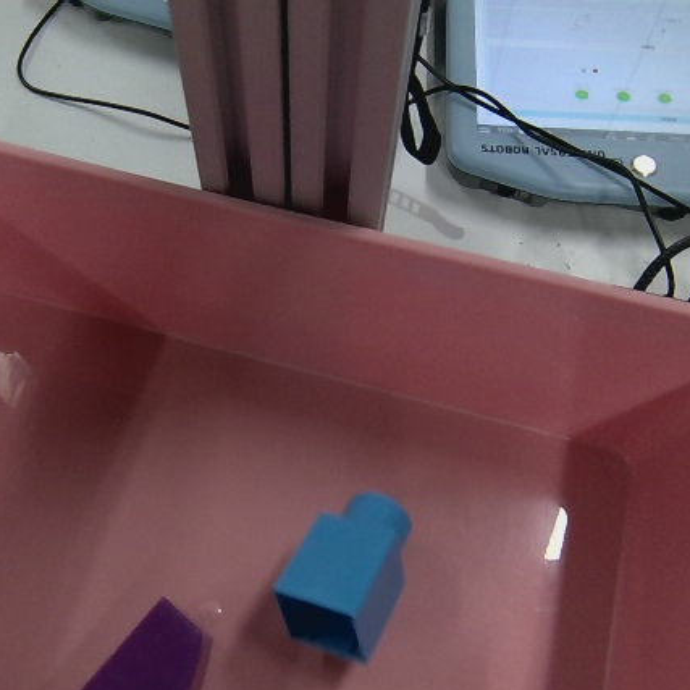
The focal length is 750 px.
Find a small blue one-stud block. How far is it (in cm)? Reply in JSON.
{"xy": [338, 590], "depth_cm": 25.1}
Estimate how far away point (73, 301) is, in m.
0.338
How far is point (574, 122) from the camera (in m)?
0.506
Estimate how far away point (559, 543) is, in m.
0.300
